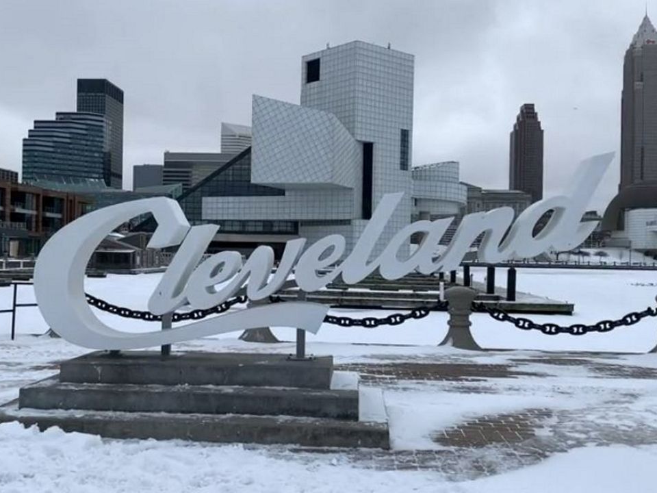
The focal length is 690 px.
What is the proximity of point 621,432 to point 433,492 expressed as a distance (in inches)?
132

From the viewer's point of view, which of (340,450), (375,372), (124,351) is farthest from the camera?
(375,372)

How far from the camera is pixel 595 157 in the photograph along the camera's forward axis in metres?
10.6

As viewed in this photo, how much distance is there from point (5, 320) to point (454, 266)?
1659 cm

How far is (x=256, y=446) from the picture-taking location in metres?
7.20

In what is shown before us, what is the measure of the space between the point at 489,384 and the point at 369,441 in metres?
4.16

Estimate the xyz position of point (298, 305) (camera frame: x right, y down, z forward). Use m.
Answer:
(-0.38, 0.74, 8.65)

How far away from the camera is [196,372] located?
8247mm

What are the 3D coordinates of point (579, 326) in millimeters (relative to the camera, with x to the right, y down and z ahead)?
(5172, 1661, 14493)

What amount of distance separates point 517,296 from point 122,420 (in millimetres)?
25664

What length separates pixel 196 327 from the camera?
866cm

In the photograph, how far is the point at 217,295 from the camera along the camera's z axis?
860cm

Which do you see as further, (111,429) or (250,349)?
(250,349)

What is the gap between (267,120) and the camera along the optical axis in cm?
7882

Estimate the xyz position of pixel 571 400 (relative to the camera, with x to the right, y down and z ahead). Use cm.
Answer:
(343, 217, 990)

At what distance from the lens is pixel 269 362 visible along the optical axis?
8468mm

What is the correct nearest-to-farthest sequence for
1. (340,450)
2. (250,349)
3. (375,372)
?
(340,450)
(375,372)
(250,349)

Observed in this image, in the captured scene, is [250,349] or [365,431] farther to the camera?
[250,349]

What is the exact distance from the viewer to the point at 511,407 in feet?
30.6

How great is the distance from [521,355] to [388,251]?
595cm

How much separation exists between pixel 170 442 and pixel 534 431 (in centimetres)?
415

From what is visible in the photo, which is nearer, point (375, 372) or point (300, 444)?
point (300, 444)

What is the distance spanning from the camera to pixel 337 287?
33086 mm
